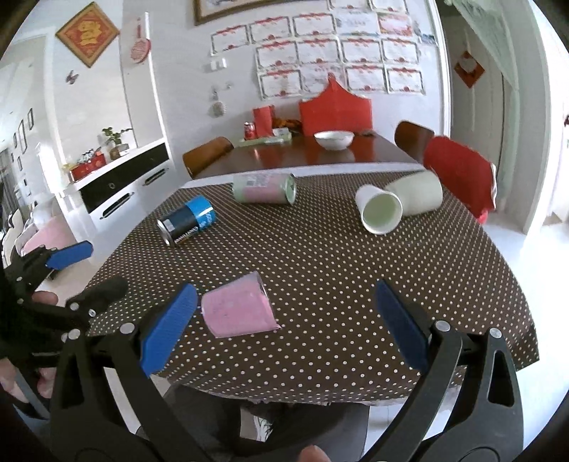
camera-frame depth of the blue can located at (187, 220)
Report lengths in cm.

40.2 cm

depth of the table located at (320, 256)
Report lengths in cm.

33.9 cm

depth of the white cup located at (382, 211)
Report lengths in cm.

36.0 cm

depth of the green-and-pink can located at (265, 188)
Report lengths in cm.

47.4 cm

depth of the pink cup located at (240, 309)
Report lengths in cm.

20.6 cm

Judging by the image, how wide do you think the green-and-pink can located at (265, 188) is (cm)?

6.7 cm

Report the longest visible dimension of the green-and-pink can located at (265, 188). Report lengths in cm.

15.0 cm

